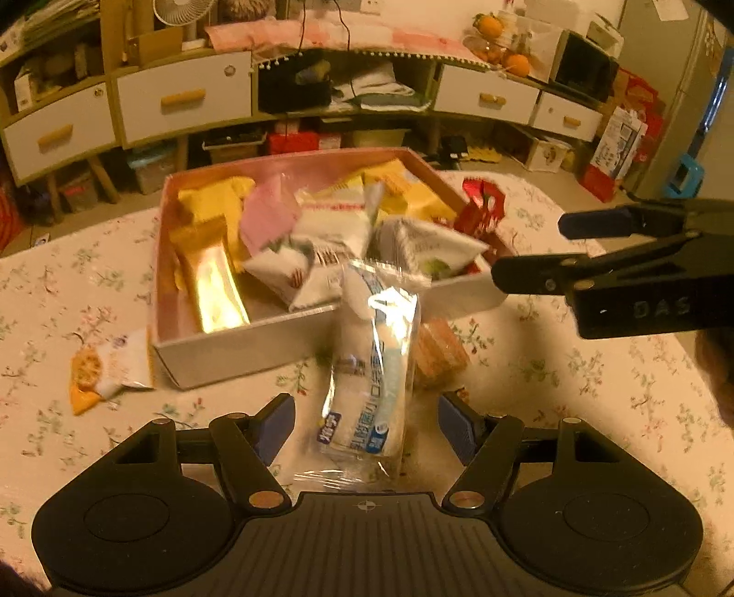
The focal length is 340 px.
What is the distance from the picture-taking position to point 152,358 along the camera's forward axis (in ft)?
0.644

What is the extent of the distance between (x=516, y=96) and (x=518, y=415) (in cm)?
123.7

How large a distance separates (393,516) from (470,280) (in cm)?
18.3

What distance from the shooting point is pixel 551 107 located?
1028 mm

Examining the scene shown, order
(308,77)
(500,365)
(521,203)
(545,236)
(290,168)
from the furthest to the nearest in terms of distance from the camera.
1. (308,77)
2. (521,203)
3. (545,236)
4. (290,168)
5. (500,365)

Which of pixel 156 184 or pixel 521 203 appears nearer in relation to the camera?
pixel 521 203

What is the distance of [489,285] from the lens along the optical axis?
232 millimetres

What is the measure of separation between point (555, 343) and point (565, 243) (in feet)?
0.564

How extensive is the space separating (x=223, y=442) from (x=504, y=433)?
0.076 meters

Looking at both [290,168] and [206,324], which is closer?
[206,324]

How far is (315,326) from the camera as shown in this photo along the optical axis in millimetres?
190

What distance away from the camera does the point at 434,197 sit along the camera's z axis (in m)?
0.274

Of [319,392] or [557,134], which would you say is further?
[557,134]

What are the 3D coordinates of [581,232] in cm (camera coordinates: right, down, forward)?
(13.6, -5.4, 18.3)

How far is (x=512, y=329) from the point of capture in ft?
0.831

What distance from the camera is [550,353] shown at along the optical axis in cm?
24.3

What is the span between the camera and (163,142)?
2.479 ft

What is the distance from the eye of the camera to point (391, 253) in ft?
0.705

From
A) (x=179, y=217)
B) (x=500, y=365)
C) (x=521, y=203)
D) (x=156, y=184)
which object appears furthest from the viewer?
(x=156, y=184)

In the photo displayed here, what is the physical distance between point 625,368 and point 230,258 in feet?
1.107

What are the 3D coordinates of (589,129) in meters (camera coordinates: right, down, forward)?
(1.020, -0.864, 1.156)

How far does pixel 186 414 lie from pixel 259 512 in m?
0.155

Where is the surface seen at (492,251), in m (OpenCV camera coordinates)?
(0.100, -0.052, 0.258)
